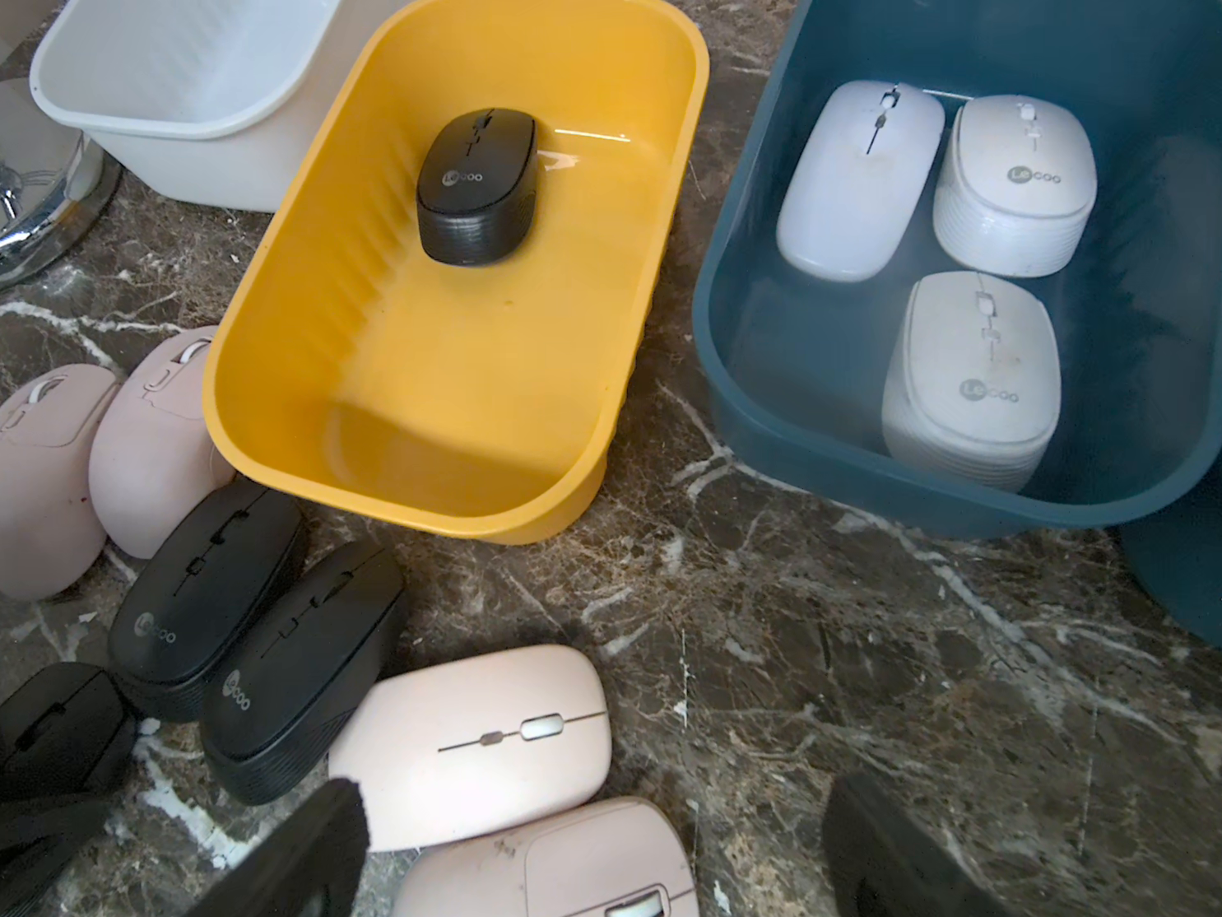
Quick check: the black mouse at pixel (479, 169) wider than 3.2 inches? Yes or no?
no
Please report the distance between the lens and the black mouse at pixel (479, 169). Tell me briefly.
Approximately 10.7 inches.
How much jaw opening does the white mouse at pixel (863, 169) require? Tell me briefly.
2.2 inches
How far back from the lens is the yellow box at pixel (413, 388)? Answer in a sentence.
Its depth is about 10.8 inches.
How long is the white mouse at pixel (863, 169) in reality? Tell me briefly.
around 4.0 inches
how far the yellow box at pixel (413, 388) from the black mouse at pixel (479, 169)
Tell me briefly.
Approximately 4.1 inches.
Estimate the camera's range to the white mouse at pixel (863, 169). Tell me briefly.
Maybe 10.0 inches.
